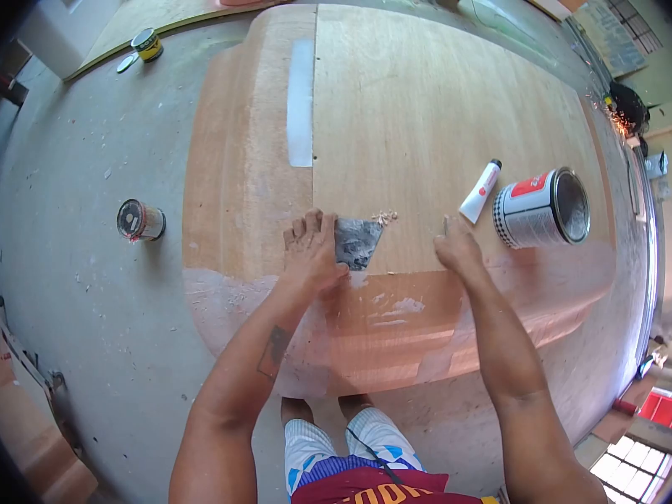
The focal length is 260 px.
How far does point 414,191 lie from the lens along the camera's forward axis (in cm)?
51.5

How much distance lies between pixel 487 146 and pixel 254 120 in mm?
571

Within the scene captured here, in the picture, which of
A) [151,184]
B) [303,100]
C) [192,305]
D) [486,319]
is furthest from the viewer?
[151,184]

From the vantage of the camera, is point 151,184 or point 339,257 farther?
point 151,184

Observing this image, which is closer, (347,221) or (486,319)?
(486,319)

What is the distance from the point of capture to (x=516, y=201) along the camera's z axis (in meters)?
0.457

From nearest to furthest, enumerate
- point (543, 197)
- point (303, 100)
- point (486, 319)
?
point (486, 319), point (543, 197), point (303, 100)

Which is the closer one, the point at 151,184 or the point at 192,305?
the point at 192,305

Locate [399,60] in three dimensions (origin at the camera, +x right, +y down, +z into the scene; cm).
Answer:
(15.7, -49.8, 51.8)

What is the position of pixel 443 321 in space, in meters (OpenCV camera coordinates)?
(0.238, 0.156, 0.524)

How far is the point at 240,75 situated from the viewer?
0.548 meters

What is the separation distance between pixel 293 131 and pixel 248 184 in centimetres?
14.3

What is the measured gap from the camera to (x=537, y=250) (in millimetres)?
542

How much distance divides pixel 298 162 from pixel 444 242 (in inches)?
12.40

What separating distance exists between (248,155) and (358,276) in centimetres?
33.2

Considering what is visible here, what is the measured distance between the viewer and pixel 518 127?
55.6 centimetres

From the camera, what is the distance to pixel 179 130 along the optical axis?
3.374ft

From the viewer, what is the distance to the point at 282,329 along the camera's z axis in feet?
1.016

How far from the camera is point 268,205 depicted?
0.480 meters

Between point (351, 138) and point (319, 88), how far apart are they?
0.489 feet

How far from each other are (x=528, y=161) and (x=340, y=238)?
60.7 cm

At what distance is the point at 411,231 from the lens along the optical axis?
0.510 metres

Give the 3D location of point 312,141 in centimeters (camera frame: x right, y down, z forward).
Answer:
(-4.9, -22.5, 49.3)
